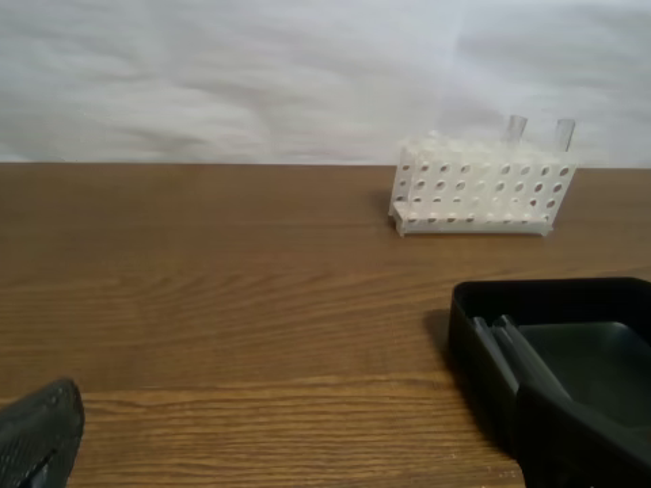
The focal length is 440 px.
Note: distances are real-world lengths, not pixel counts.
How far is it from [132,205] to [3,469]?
1.495ft

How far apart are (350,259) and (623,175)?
0.526m

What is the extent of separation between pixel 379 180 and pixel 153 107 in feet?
1.023

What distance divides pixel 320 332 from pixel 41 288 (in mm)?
238

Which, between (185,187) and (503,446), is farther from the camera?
(185,187)

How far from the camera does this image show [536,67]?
615 millimetres

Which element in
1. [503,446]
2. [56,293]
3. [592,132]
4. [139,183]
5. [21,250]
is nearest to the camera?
[503,446]

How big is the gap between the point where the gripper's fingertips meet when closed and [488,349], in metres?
0.224

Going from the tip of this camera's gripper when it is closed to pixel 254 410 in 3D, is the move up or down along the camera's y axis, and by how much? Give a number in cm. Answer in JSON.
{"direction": "down", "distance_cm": 7.1}

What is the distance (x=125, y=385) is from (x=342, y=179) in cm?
39.4

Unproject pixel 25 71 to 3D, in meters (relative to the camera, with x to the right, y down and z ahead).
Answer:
(-0.365, -0.210, 0.505)

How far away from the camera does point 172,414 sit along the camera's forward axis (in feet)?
0.887

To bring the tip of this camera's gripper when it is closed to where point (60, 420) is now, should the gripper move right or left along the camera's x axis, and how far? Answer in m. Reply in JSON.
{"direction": "left", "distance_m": 0.047}

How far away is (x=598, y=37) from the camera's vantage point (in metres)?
0.608

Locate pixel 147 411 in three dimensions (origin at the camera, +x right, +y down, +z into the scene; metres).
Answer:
(-0.113, 0.106, 0.269)

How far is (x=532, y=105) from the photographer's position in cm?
64.5

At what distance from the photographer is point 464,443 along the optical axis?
27.8 centimetres

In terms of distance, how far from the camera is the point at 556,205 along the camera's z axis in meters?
0.500

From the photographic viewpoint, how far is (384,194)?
57.1cm

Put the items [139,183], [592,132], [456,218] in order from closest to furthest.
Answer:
[456,218] → [139,183] → [592,132]

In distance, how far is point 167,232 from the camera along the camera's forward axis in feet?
1.463

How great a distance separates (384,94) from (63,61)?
1.334 ft

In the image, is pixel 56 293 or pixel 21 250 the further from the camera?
pixel 21 250

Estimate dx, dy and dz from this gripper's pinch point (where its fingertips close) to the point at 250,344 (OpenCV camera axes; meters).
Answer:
(-0.050, 0.040, 0.231)

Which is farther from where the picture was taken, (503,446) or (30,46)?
(30,46)

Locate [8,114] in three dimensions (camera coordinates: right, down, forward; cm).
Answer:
(-40.2, -16.5, 52.7)

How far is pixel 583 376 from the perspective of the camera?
33.5 cm
